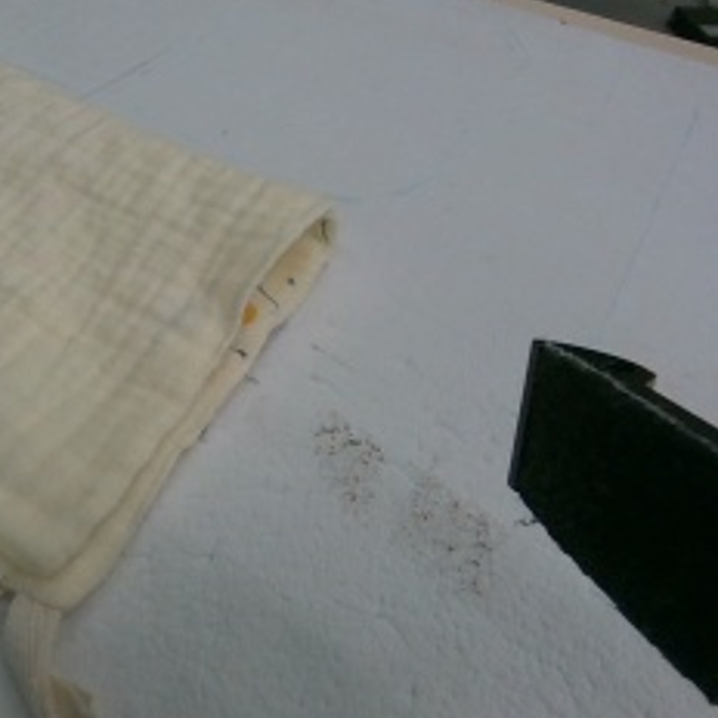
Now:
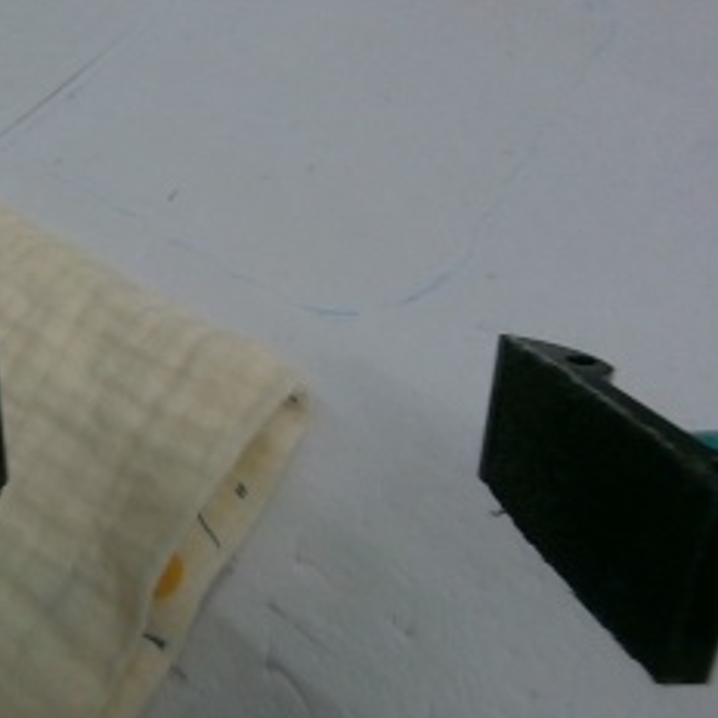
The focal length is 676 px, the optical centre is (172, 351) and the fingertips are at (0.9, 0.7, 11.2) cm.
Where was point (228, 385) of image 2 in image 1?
[289, 200]
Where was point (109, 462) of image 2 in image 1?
[209, 245]
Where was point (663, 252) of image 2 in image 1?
[567, 179]
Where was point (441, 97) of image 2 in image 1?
[410, 90]
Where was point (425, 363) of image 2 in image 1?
[410, 228]
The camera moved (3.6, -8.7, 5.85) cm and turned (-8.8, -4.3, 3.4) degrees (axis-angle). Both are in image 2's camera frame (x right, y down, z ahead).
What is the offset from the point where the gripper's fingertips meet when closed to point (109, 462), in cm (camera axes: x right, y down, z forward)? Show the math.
Match in image 1: (209, 245)
Lens distortion: small
With the camera's turn undone = (209, 245) rotated by (8.8, 4.3, -3.4) degrees = (253, 130)
Shift in y = 130 - 462 = -332 px
Pixels from centre = 130 - 351 = -221 px
Depth = (focal length · move down - pixels from centre · move ahead) / shift = (676 · (-8.7) - (-221) · 5.85) / (-332) = (-5881.2 - (-1292.85)) / (-332) = -4588.35 / (-332) = 13.8 cm
Right of the camera = (x - centre x) · depth / focal length = (109 - 172) · 13.8 / 676 = -1.3 cm
Down from the camera = (y - centre y) · depth / focal length = (462 - 351) · 13.8 / 676 = 2.3 cm
From the fingertips = (right, down, depth) - fingertips = (-1.3, 2.3, 13.8) - (0.9, 0.7, 11.2) = (-2.2, 1.6, 2.6) cm
Would the fingertips close on that exact spot? no
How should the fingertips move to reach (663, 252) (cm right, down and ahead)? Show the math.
Match in image 1: (567, 179)
Lens distortion: small
With the camera's turn undone = (567, 179) rotated by (8.8, 4.3, -3.4) degrees = (649, 23)
Shift in y = 23 - 252 = -229 px
Pixels from centre = 23 - 351 = -328 px
Depth = (focal length · move down - pixels from centre · move ahead) / shift = (676 · (-8.7) - (-328) · 5.85) / (-229) = (-5881.2 - (-1918.8)) / (-229) = -3962.4 / (-229) = 17.3 cm
Right of the camera = (x - centre x) · depth / focal length = (663 - 172) · 17.3 / 676 = 12.6 cm
Down from the camera = (y - centre y) · depth / focal length = (252 - 351) · 17.3 / 676 = -2.5 cm
From the fingertips = (right, down, depth) - fingertips = (12.6, -2.5, 17.3) - (0.9, 0.7, 11.2) = (11.7, -3.2, 6.1) cm
Would the fingertips close on that exact spot? no
